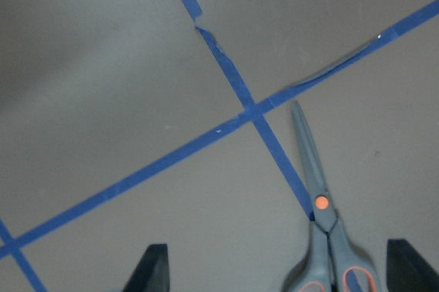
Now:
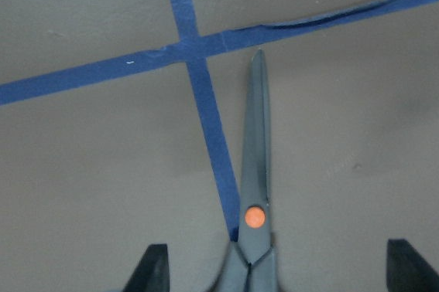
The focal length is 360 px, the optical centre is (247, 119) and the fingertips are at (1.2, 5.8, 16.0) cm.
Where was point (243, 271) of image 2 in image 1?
[324, 237]
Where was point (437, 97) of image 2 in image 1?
[415, 97]
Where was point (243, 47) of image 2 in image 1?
[284, 102]
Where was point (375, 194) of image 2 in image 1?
[393, 167]
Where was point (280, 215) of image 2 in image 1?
[337, 196]
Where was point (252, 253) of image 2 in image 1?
[326, 225]
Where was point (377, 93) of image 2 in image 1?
[376, 106]
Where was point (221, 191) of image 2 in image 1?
[295, 191]
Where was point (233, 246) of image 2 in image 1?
[313, 223]
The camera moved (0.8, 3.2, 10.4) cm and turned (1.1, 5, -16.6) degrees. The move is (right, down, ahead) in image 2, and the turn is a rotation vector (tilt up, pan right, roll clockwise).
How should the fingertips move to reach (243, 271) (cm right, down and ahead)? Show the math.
Same point in image 1: (324, 237)
Lens distortion: small
Corrected for the turn = (324, 237) rotated by (-1.1, -5, 16.6) degrees = (255, 256)
Shift in y = 256 - 271 = -15 px
Pixels from centre = 256 - 119 = 137 px
Depth = (focal length * move down - pixels from centre * move ahead) / shift = (360 * 3.2 - 137 * 10.4) / (-15) = (1152 - 1424.8) / (-15) = -272.8 / (-15) = 18.2 cm
Right of the camera = (x - centre x) * depth / focal length = (243 - 247) * 18.2 / 360 = -0.2 cm
Down from the camera = (y - centre y) * depth / focal length = (271 - 119) * 18.2 / 360 = 7.7 cm
From the fingertips = (right, down, depth) - fingertips = (-0.2, 7.7, 18.2) - (1.2, 5.8, 16.0) = (-1.4, 1.9, 2.2) cm
Between the fingers? no
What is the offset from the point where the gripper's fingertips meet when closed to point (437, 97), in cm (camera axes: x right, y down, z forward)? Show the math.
Same point in image 1: (415, 97)
Lens distortion: small
Corrected for the turn = (415, 97) rotated by (-1.1, -5, 16.6) degrees = (377, 147)
Shift in x = 377 - 437 = -60 px
Pixels from centre = 377 - 247 = 130 px
Depth = (focal length * move right - pixels from centre * move ahead) / shift = (360 * 0.8 - 130 * 10.4) / (-60) = (288 - 1352) / (-60) = -1064 / (-60) = 17.7 cm
Right of the camera = (x - centre x) * depth / focal length = (437 - 247) * 17.7 / 360 = 9.3 cm
Down from the camera = (y - centre y) * depth / focal length = (97 - 119) * 17.7 / 360 = -1.1 cm
From the fingertips = (right, down, depth) - fingertips = (9.3, -1.1, 17.7) - (1.2, 5.8, 16.0) = (8.1, -6.9, 1.7) cm
Between the fingers? no
